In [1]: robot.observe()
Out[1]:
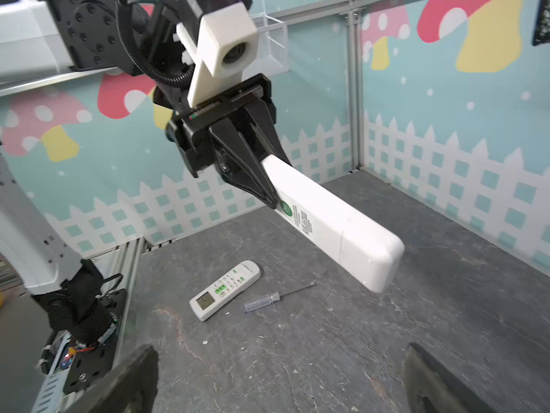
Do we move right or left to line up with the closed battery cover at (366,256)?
right

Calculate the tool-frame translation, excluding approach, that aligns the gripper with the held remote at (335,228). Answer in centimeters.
right by 4.0 cm and up by 0.3 cm

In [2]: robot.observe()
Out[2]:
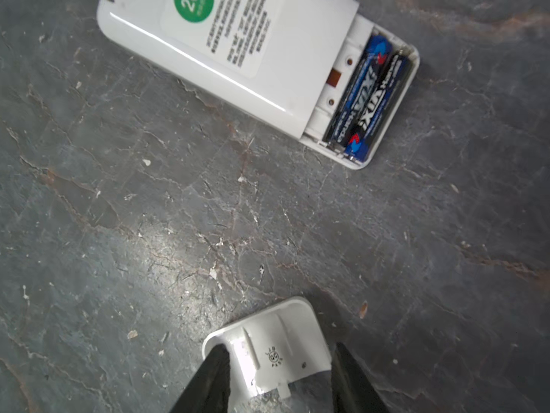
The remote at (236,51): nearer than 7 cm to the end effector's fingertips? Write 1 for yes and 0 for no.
0

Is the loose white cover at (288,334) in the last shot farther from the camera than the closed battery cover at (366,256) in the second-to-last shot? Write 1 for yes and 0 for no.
0

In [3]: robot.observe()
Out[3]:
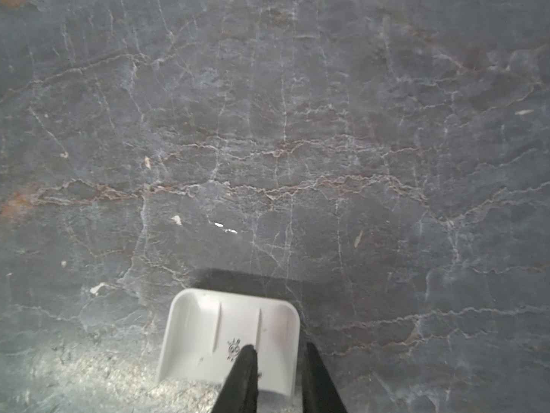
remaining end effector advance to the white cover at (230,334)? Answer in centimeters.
1.8 cm

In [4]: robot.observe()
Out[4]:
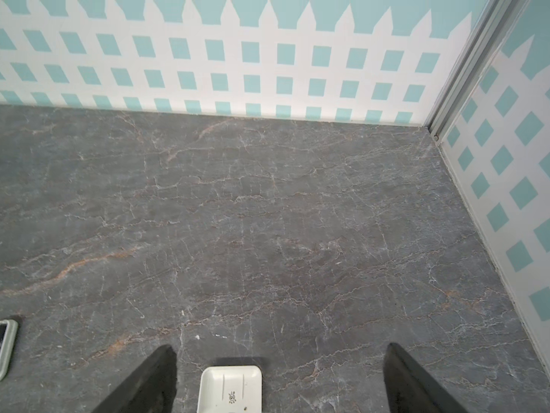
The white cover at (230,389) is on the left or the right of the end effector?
left

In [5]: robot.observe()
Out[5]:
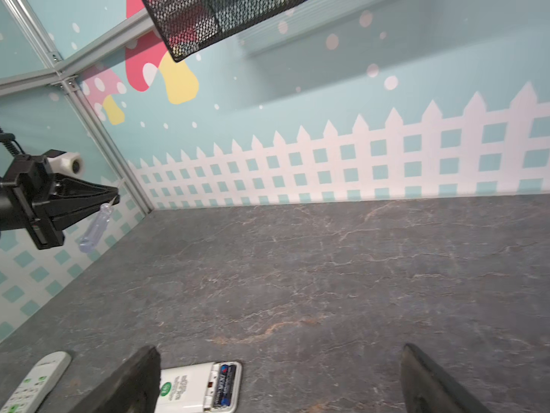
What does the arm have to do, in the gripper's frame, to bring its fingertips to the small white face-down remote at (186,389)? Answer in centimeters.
left by 11.3 cm, down by 23.0 cm and forward by 13.0 cm

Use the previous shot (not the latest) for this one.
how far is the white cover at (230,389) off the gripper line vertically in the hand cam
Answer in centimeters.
down by 14.2 cm

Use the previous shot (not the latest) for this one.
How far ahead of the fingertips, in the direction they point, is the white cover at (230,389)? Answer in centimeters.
7.6 cm

